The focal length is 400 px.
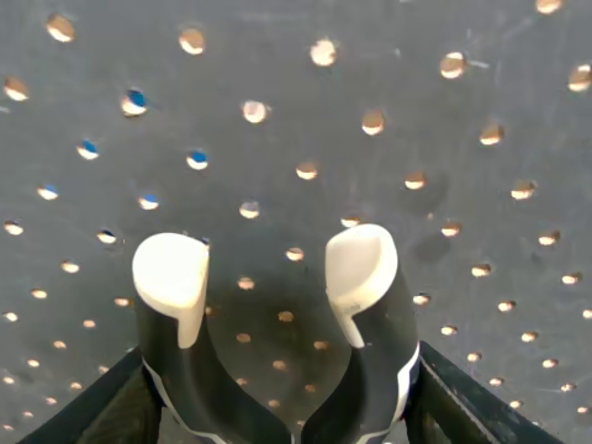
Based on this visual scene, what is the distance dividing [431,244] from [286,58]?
61 millimetres

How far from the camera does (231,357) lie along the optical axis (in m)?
0.138

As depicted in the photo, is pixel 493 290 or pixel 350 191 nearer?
pixel 350 191

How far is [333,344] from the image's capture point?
13.4 cm

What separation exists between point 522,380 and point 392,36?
0.428ft

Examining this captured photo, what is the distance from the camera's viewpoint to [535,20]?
0.076 metres

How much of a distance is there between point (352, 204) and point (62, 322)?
0.103 metres

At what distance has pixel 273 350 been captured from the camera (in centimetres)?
13.6

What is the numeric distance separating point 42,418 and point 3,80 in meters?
0.152

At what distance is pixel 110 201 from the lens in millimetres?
100

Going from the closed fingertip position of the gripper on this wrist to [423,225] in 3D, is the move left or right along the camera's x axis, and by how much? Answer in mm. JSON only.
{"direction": "right", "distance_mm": 38}

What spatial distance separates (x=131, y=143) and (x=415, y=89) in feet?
0.209

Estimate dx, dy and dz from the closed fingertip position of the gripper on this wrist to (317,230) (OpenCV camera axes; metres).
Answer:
(0.011, -0.034, 0.009)

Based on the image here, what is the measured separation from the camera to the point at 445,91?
84mm

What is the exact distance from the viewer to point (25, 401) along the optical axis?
0.158 metres

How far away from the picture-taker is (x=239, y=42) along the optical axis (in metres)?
0.078

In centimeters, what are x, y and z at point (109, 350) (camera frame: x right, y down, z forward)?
(-6.6, 4.6, 13.7)

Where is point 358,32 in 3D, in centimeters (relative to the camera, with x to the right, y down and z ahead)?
(1.2, -3.6, 7.7)

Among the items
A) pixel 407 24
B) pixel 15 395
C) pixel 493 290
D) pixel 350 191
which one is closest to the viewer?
pixel 407 24

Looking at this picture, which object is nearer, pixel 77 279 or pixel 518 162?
pixel 518 162

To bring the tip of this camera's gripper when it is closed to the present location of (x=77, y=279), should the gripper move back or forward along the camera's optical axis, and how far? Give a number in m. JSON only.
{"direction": "forward", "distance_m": 0.020}

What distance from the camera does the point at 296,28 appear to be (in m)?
0.076

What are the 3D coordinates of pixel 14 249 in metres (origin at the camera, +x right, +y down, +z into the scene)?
(-0.081, 0.008, 0.110)

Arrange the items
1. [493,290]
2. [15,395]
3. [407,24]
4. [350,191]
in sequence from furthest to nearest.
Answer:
[15,395] > [493,290] > [350,191] > [407,24]

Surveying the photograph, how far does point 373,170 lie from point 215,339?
0.078m

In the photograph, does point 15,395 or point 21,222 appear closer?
point 21,222

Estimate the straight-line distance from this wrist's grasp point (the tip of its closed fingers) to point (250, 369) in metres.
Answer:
0.050
